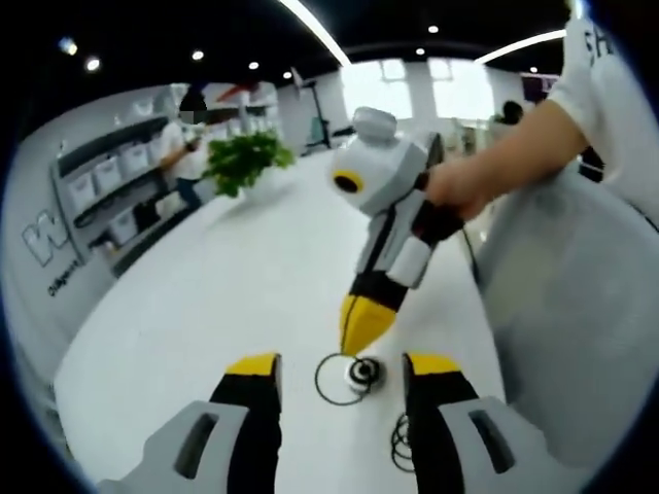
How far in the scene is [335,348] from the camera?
0.778ft

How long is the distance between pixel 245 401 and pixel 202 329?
0.309 metres

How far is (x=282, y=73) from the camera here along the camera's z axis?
3721mm

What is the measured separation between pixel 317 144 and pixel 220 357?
77.00 inches

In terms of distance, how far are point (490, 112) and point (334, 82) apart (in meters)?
3.585

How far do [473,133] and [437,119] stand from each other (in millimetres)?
1174

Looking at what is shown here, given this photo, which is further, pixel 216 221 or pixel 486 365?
pixel 216 221

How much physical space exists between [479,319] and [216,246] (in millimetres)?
624

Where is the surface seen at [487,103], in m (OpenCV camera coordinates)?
(3.282, -3.232, 3.038)

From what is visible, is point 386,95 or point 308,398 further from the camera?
point 386,95

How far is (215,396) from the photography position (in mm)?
62

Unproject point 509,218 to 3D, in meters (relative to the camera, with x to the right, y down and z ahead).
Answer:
(0.240, -0.047, 0.232)

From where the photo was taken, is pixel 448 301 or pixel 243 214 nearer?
pixel 448 301

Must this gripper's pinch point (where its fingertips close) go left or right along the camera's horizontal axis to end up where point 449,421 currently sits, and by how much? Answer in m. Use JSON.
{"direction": "right", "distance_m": 0.032}

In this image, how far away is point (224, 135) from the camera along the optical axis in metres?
2.548

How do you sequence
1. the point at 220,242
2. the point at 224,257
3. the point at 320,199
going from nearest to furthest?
the point at 224,257 → the point at 220,242 → the point at 320,199

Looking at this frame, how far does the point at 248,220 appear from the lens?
0.667 meters

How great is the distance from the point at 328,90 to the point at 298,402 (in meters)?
5.398

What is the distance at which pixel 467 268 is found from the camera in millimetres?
292

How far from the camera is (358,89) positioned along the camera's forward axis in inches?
149.68

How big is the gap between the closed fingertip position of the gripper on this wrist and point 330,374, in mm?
121

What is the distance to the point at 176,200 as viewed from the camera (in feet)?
6.459

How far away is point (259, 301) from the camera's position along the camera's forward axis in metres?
0.332

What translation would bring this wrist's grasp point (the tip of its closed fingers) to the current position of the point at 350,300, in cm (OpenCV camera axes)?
(0.8, -1.9, 6.3)

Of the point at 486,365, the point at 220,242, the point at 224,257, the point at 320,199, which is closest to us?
the point at 486,365

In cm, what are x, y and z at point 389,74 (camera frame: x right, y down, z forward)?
(114.8, -382.7, 344.7)

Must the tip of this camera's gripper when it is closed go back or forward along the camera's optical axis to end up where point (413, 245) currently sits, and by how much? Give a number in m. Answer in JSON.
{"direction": "forward", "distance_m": 0.020}
